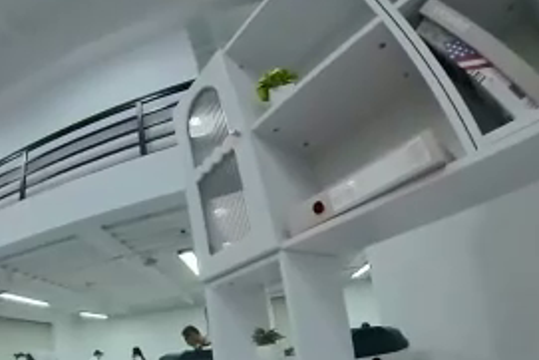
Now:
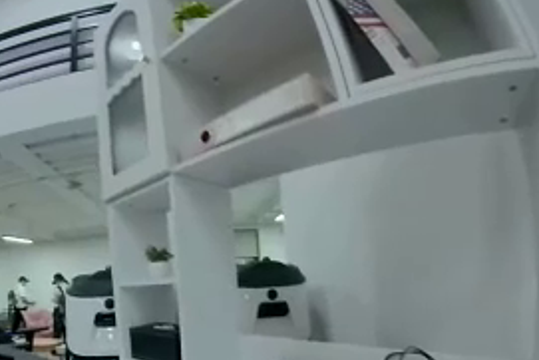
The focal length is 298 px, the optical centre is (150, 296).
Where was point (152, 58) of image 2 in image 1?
[242, 131]
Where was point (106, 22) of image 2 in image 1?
[185, 101]
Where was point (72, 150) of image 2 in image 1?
[147, 228]
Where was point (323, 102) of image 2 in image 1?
[448, 158]
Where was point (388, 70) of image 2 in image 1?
[508, 114]
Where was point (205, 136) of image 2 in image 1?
[318, 207]
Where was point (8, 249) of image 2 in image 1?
[85, 324]
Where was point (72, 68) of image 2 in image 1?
[142, 151]
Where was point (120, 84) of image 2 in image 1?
[209, 161]
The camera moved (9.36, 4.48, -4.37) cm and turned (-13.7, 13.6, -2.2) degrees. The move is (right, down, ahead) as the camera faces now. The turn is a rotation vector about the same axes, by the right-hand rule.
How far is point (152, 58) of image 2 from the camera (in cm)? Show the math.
In image 1: (242, 131)
Lens distortion: too large to triangulate
Depth by eye ≈ 65.2 cm
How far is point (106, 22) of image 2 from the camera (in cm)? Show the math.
In image 1: (185, 101)
Lens distortion: too large to triangulate
Depth by eye ≈ 78.8 cm
